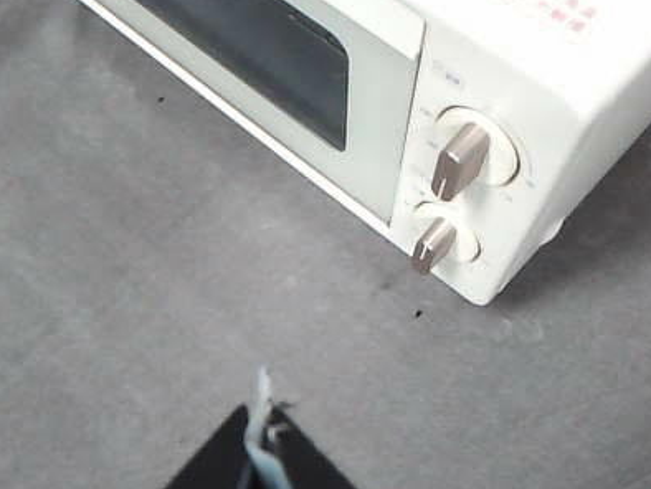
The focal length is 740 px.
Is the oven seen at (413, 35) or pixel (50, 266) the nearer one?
Looks like the oven seen at (413, 35).
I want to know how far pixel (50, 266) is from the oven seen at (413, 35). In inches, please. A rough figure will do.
I'd say 11 in.
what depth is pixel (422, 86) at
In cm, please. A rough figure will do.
29 cm.
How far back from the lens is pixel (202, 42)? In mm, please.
418 mm, roughly.
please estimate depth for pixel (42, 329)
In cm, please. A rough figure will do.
It's roughly 42 cm from the lens.
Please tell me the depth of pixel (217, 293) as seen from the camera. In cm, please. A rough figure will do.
43 cm or so.
